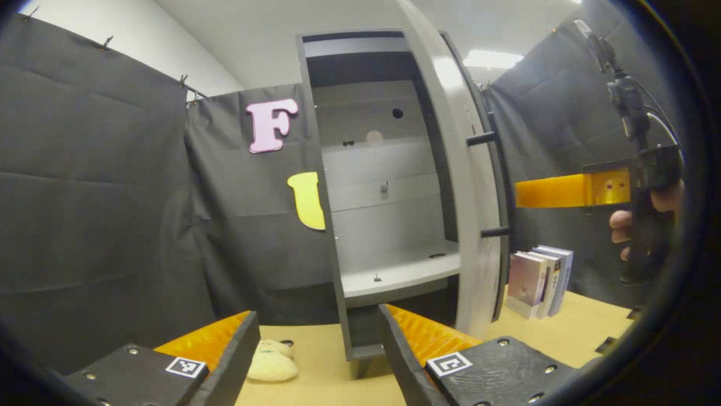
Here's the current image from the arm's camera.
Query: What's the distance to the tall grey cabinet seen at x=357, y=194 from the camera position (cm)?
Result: Around 76.7 centimetres.
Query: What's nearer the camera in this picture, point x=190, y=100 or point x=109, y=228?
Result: Point x=109, y=228.
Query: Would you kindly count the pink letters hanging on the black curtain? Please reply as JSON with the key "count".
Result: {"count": 1}
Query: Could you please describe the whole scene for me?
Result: A tall grey cabinet with an open door stands between black curtains, with a pink letter and a yellow shape on the curtain to its left. Two orange-tipped gripper jaws reach in from the bottom, with a soft-looking pale yellow object between them on a light wooden surface. On the right are some upright books and a hand holding a black device with an orange jaw.
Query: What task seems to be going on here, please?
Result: Possibly opening or closing a cabinet
